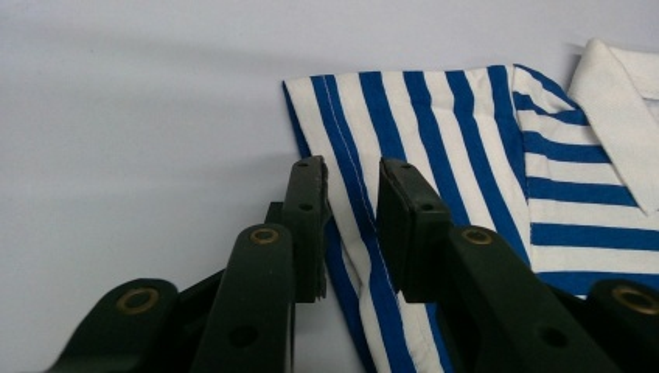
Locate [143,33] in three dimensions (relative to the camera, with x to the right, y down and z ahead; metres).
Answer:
(-0.061, -0.051, 0.110)

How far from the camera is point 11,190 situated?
0.288 feet

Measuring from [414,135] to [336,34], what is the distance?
5.0 cm

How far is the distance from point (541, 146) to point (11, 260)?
18.4cm

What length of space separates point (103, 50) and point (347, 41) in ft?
0.277

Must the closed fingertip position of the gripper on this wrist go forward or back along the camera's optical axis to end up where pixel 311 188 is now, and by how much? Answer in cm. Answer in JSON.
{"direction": "back", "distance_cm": 2.8}

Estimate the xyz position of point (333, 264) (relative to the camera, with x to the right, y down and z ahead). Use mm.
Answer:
(1, 25, 108)

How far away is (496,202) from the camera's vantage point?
5.19 inches

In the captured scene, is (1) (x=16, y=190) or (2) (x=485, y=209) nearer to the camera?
(1) (x=16, y=190)

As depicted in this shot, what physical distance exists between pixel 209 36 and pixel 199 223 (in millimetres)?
66

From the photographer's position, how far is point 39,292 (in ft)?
0.273

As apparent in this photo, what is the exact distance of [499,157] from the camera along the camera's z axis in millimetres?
139

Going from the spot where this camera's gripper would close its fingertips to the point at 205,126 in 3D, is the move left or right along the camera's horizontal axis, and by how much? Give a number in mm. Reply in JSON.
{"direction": "left", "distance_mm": 49}

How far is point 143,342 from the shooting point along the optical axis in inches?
1.89

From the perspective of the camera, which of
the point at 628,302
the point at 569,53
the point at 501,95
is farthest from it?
the point at 569,53

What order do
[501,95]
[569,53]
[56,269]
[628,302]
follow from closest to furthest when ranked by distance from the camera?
1. [628,302]
2. [56,269]
3. [501,95]
4. [569,53]

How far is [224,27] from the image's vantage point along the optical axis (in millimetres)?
120

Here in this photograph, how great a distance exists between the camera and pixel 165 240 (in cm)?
9.5

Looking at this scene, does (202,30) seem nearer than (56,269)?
No

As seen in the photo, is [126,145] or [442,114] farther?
[442,114]

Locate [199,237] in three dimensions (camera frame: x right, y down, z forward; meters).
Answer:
(-0.038, 0.015, 0.098)

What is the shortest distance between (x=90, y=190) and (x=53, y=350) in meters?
0.041

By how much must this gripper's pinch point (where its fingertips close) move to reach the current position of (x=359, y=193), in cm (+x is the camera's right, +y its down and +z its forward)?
(0.1, 0.0, 0.5)

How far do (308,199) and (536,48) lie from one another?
15.5 cm

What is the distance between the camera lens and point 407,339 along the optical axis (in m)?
0.107

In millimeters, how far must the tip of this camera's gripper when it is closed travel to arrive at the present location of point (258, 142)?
37

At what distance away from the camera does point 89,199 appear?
9.2cm
